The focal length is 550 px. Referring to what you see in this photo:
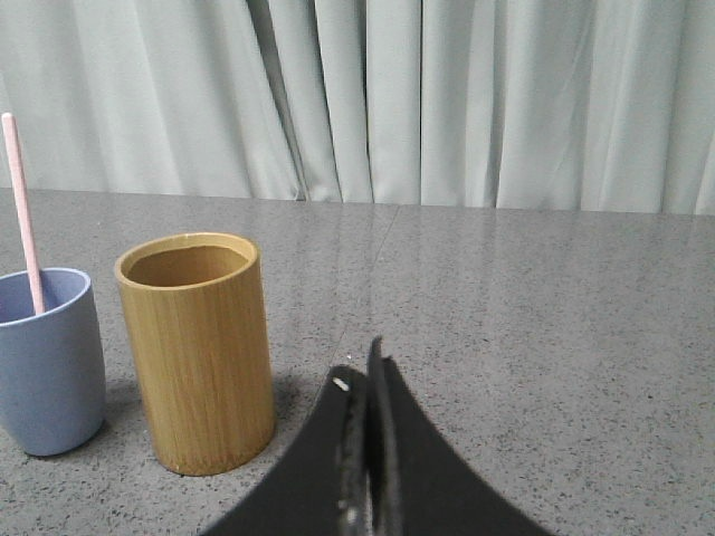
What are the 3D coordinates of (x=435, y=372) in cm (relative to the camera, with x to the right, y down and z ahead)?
(6.4, 9.2, 43.1)

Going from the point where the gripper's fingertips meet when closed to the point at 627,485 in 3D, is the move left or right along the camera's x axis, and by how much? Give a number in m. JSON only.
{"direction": "right", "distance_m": 0.157}

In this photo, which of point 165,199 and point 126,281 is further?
point 165,199

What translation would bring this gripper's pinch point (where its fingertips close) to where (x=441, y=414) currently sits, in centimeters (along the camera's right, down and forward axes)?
(5.8, 8.0, 26.9)

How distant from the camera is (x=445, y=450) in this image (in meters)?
0.080

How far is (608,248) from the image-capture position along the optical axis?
25.37 inches

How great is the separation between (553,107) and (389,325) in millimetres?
414

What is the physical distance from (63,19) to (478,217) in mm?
671

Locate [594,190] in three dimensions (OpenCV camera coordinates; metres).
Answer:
(0.328, -0.088, 0.754)

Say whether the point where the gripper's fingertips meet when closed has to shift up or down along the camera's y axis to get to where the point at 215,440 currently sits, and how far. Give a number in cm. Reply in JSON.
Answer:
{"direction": "down", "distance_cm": 7.9}

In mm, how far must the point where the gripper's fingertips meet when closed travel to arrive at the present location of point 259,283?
222

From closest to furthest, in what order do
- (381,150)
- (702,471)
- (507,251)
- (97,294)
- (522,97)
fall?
(702,471)
(97,294)
(507,251)
(522,97)
(381,150)

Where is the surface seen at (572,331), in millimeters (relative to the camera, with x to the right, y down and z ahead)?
(190, 66, 480)

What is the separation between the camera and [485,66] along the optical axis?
2.374 ft

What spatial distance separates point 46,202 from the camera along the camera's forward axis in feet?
2.845

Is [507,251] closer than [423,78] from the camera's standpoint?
Yes

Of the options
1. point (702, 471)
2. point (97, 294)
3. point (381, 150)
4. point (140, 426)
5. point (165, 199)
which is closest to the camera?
point (702, 471)

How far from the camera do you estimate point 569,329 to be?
0.482m

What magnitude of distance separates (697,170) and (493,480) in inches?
23.05

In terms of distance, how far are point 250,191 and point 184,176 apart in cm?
10.8

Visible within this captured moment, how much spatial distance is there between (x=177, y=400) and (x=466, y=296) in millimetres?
314

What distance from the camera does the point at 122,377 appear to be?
43.7 cm

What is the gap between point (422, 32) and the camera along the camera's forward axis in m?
0.723

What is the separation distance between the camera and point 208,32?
2.551 ft

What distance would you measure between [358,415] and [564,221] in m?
0.700

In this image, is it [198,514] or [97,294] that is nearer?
[198,514]

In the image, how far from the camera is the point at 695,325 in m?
0.483
